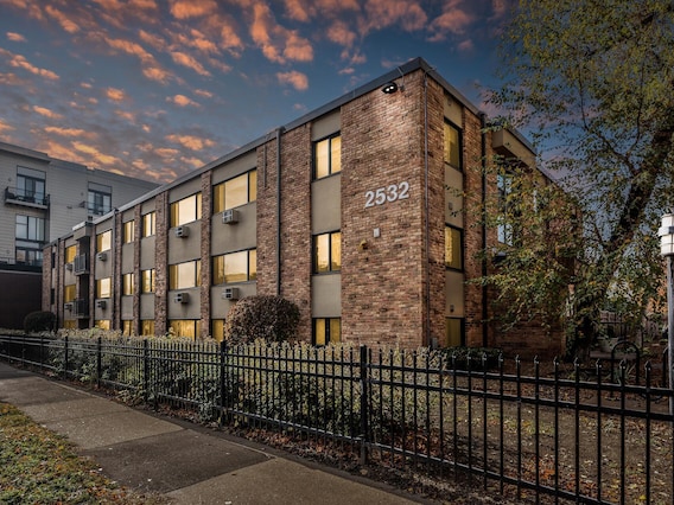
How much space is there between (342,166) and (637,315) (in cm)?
899

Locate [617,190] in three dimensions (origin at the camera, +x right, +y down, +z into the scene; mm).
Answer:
(6381, -1419, 10659)

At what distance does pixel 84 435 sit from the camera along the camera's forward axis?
271 inches

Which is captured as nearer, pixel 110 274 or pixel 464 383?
pixel 464 383

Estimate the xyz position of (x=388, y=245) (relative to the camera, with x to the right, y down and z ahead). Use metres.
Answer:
(1.49, -0.19, 13.42)

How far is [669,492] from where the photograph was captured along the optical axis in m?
4.78

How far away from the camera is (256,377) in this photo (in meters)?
7.09

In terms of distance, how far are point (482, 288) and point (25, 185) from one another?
43.0 metres

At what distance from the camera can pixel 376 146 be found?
1412 cm

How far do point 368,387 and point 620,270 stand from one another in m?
7.24

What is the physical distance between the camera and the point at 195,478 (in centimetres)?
509

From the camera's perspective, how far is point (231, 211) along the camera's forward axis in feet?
63.6

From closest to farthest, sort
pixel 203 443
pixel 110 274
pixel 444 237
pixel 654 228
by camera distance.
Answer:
1. pixel 203 443
2. pixel 654 228
3. pixel 444 237
4. pixel 110 274

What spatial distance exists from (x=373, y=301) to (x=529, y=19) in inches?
331

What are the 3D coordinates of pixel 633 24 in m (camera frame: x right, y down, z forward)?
(6.80, -5.25, 10.76)

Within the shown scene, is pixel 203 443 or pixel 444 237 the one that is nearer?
pixel 203 443

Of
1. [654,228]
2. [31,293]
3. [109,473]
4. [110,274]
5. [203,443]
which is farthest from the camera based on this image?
[31,293]

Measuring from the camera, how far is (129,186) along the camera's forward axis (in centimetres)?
4915

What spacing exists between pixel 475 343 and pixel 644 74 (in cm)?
877

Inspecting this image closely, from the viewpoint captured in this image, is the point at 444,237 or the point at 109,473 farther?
the point at 444,237

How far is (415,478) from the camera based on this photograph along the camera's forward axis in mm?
5013

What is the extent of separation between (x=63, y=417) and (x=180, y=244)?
15.8m

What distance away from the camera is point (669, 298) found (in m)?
8.15
